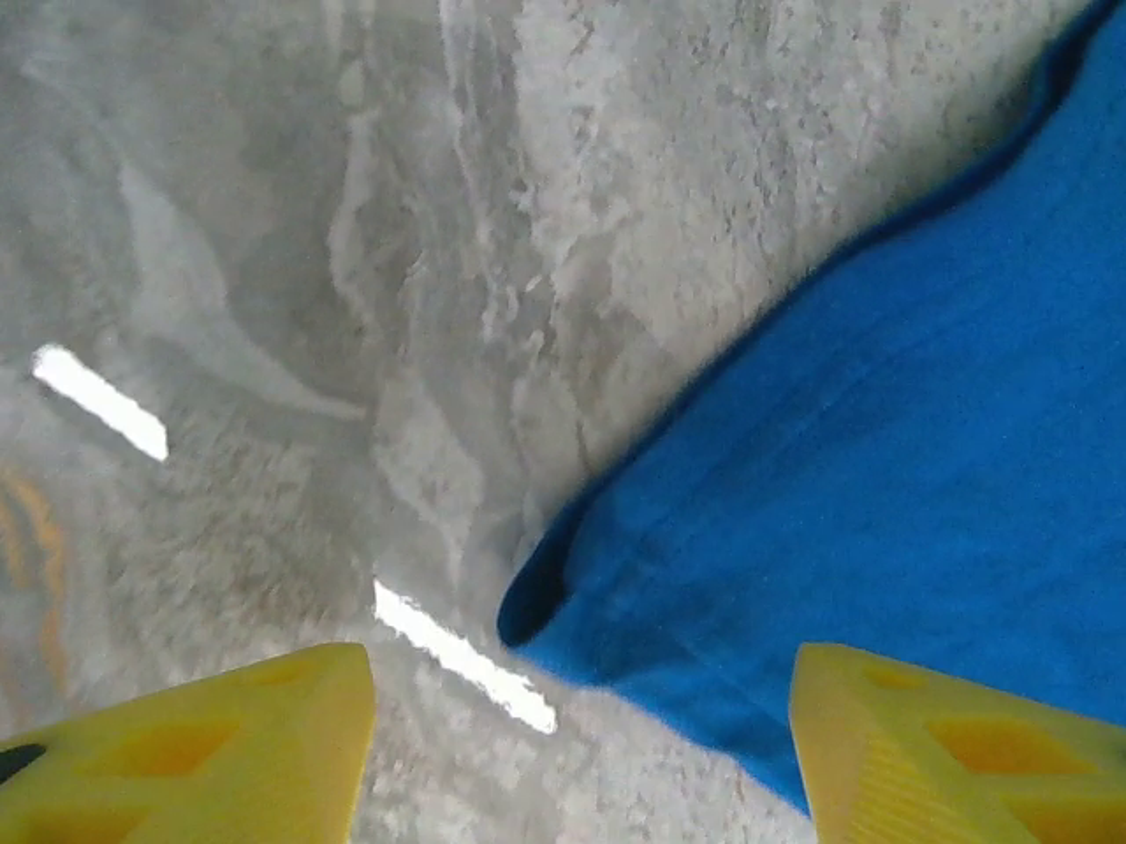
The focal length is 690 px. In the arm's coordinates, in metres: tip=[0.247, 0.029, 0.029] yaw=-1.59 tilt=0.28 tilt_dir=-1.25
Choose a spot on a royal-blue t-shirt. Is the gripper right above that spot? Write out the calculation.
Royal-blue t-shirt: at (915, 475)
Spot straight below the gripper: (566, 646)
Offset right in the image ≈ 0.063 m
Offset up in the image ≈ 0.016 m
Image right, in the arm's axes = (cos(yaw), sin(yaw)) = (cos(-1.59), sin(-1.59)) = (-0.019, -1.000)
Image up, in the arm's axes = (-sin(yaw), cos(yaw)) = (1.000, -0.019)
Move = offset right × image right + offset up × image up = 0.063 × (-0.019, -1.000) + 0.016 × (1.000, -0.019) = (0.015, -0.063) m
Target = tip + move = (0.247, 0.029) + (0.015, -0.063) = (0.262, -0.034) m
Length of the move = √(0.015² + (-0.063)²) = 0.065 m
Lined up (within 0.02 m)? 0.065 ≥ 0.02, so no
